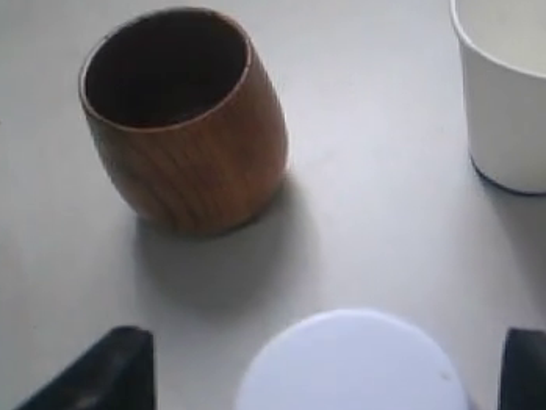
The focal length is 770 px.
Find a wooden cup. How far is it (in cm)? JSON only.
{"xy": [182, 107], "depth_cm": 34.3}
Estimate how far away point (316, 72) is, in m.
0.39
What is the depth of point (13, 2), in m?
0.46
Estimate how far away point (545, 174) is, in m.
0.31
